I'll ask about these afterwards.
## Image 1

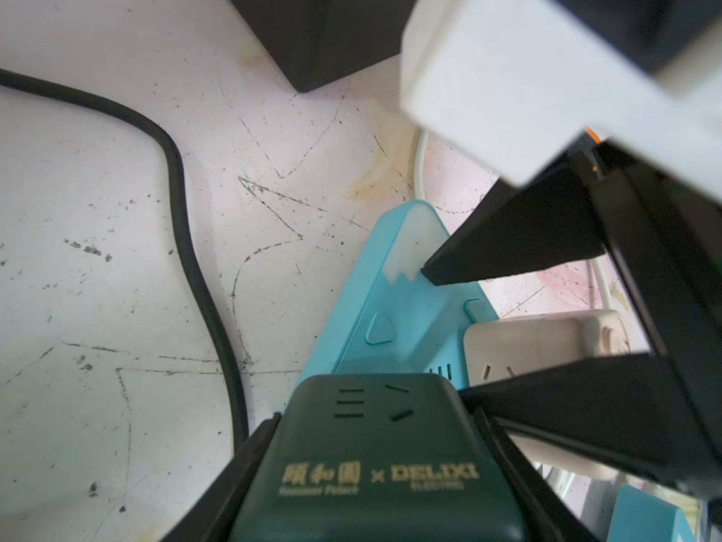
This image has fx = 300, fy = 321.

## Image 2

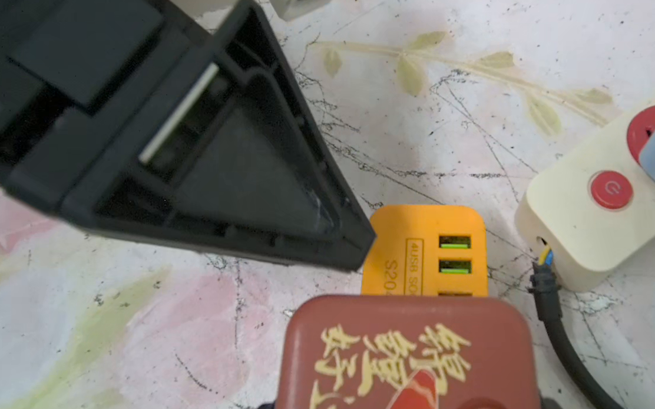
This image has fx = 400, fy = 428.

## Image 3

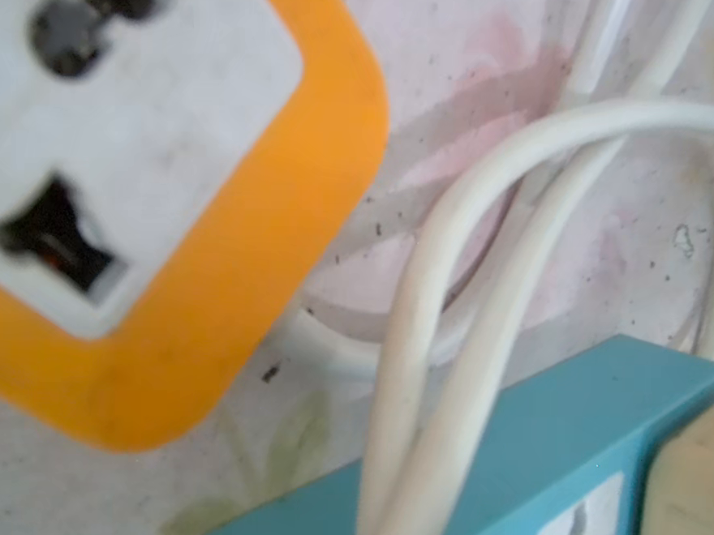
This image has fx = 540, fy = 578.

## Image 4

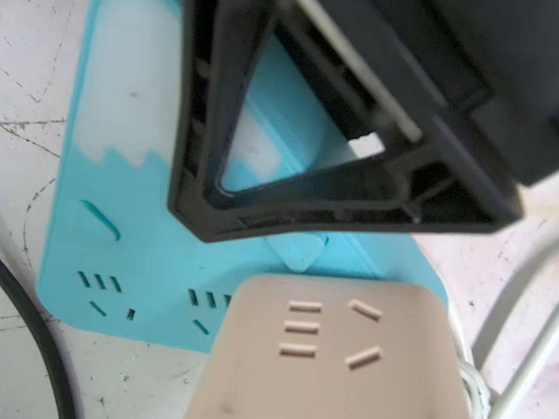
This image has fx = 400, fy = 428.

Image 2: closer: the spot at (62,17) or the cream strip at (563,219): The spot at (62,17)
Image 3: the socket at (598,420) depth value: 5in
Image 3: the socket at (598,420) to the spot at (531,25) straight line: 3in
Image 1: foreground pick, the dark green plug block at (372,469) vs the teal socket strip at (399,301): The dark green plug block
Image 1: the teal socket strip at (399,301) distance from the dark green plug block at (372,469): 3in
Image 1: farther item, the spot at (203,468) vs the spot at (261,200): The spot at (261,200)
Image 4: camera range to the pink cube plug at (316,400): 3in
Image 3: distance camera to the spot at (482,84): 5in
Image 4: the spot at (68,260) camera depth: 6in
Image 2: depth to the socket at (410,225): 6in
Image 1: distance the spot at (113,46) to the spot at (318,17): 5in
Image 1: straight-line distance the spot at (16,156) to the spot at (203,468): 6in
